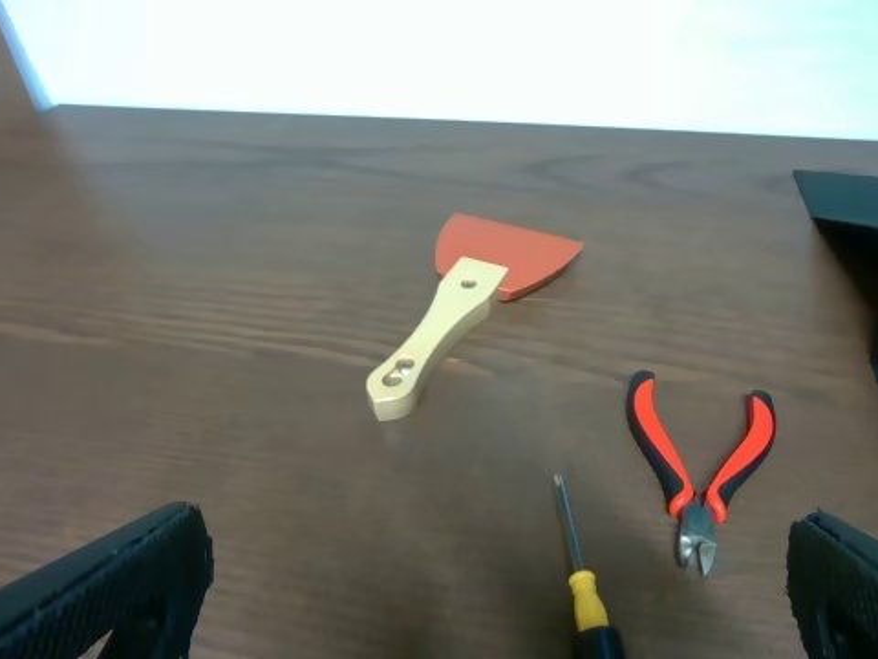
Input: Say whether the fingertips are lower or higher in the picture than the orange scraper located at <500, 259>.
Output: The fingertips are lower in the picture.
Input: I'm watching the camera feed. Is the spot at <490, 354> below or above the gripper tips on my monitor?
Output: In the 2D image, the spot at <490, 354> is above the gripper tips.
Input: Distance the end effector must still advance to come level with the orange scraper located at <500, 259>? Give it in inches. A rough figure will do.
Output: 12 inches or so.
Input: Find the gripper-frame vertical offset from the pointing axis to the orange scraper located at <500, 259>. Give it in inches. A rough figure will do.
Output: Go 2 inches down.
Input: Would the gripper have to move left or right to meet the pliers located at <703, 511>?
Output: That's right.
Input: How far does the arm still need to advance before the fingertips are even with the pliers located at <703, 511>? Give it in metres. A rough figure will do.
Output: About 0.12 metres along the axis.
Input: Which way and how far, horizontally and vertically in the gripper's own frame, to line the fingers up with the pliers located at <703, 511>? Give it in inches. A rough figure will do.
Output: Shift 3 inches right and 4 inches down.
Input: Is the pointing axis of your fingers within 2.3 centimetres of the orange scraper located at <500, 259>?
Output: No.
